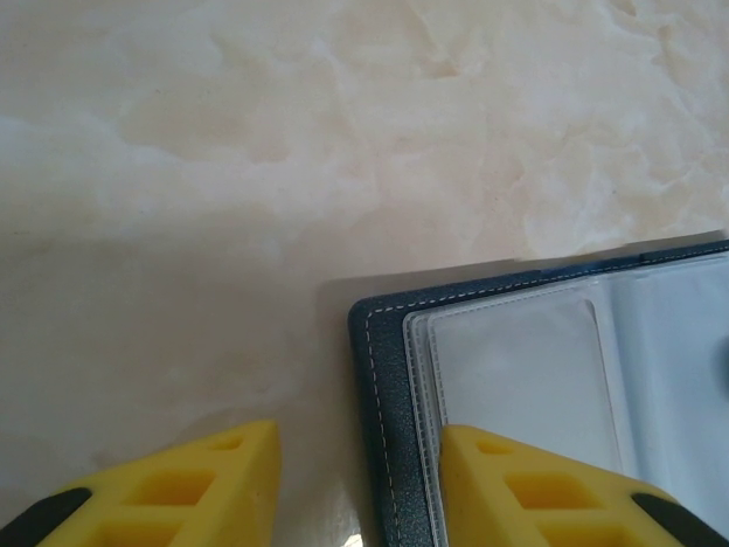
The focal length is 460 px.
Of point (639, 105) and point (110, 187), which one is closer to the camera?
point (110, 187)

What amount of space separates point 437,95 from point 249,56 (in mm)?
51

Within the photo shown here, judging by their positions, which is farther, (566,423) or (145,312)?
(566,423)

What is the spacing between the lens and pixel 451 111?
0.416 feet

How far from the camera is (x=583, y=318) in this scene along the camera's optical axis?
12.7 cm

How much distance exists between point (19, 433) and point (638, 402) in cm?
15.0

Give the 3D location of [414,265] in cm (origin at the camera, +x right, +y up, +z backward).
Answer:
(1.3, 0.2, -11.7)

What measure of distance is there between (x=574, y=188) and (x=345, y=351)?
8.9 cm

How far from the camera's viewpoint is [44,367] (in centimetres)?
8.4

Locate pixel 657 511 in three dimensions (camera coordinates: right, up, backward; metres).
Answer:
(0.038, -0.031, -0.060)

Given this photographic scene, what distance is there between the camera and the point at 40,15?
89mm

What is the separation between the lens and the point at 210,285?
9.7cm

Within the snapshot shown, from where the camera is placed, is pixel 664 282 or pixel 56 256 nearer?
pixel 56 256

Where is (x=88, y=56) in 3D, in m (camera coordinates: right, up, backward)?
(-0.056, 0.044, -0.092)

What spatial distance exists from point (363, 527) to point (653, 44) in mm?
186

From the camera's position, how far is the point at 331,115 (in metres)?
0.112

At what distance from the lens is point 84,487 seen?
63mm

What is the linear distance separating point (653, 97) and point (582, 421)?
11.8 cm

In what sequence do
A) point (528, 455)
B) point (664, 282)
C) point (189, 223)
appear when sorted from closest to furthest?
point (528, 455) → point (189, 223) → point (664, 282)

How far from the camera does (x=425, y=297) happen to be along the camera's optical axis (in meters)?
0.110

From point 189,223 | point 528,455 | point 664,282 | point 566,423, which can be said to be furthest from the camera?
point 664,282

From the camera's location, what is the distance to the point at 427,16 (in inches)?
4.99
